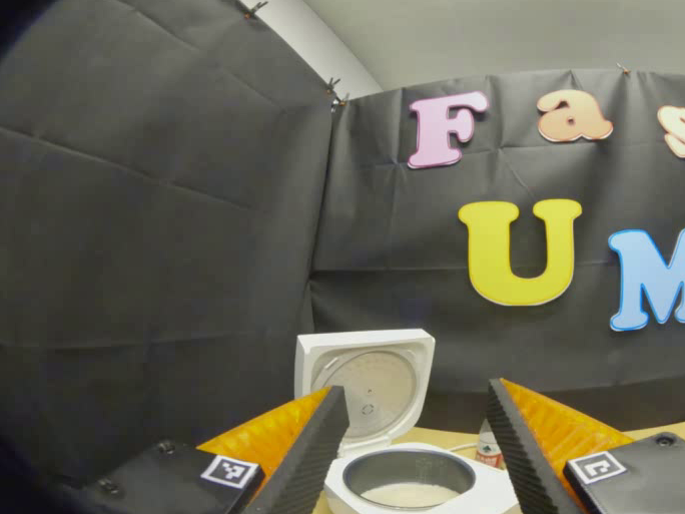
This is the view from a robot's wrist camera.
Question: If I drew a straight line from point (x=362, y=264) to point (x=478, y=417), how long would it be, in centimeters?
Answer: 66.0 centimeters.

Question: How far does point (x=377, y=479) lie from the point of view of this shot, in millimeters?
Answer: 480 millimeters.

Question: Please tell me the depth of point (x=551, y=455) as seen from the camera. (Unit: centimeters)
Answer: 6.8 centimeters.

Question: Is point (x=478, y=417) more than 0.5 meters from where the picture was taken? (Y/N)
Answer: Y.

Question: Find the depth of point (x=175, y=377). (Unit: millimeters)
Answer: 657 millimeters.

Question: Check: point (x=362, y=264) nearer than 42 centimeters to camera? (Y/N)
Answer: N.

